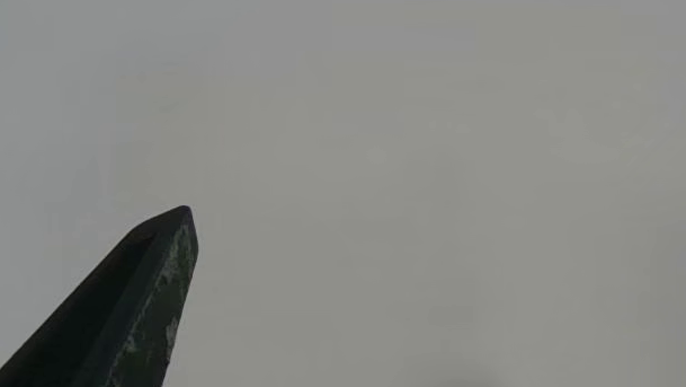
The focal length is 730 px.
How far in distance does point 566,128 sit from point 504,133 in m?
0.025

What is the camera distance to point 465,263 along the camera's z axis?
244 millimetres

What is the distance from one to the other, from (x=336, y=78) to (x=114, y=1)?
0.150m

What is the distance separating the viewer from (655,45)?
32.7 centimetres

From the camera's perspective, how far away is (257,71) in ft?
1.125

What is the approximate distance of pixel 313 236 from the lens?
26.1cm

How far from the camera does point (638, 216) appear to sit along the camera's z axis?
0.251 meters

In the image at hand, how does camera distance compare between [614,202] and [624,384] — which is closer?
[624,384]

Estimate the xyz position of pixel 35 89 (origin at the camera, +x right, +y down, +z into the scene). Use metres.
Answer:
(-0.141, -0.047, 0.348)

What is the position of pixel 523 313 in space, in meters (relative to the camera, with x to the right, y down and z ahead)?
(0.058, 0.038, 0.226)

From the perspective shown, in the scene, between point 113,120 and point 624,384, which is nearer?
point 624,384

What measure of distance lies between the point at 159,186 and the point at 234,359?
0.300ft

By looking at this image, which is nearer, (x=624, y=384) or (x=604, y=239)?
(x=624, y=384)

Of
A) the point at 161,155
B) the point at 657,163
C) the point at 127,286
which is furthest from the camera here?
the point at 161,155

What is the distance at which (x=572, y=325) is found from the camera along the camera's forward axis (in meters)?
0.221

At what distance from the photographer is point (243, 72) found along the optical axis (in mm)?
342

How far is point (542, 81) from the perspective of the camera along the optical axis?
12.41 inches

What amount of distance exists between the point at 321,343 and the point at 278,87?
0.143m

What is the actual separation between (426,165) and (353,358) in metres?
0.092

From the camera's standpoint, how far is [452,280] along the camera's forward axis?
23.9 centimetres

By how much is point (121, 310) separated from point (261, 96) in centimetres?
23.8

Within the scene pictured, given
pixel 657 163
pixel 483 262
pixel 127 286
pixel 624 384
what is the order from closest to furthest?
pixel 127 286 < pixel 624 384 < pixel 483 262 < pixel 657 163

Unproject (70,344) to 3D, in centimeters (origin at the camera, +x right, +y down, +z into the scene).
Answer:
(-3.3, 1.8, 9.0)
